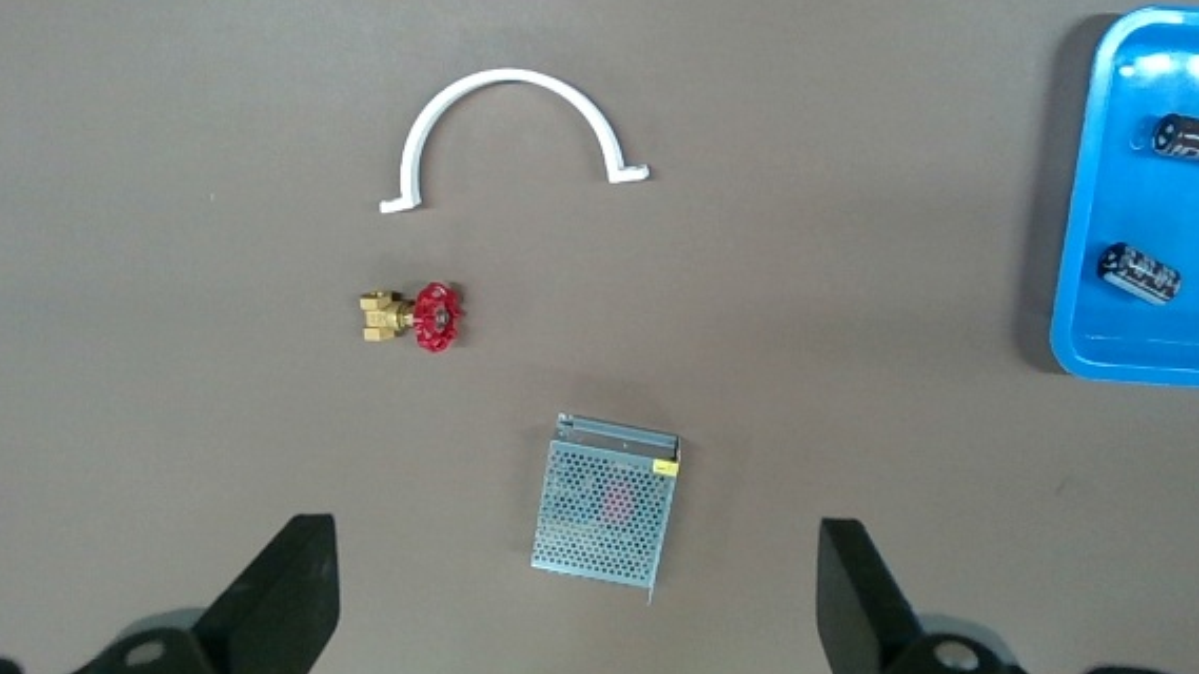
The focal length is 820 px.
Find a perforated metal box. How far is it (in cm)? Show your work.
Location: (610, 479)
Edge pixels: (589, 577), (620, 427)
Apparent span = √((620 - 589)² + (577 - 427)²) = 153 px
Physical span ≈ 12.0 cm
Depth = focal length × physical span / apparent span = 820 × 12.0 / 153 = 64.3 cm
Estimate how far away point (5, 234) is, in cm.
65.1
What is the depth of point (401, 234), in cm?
63.3
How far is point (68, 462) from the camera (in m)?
0.688
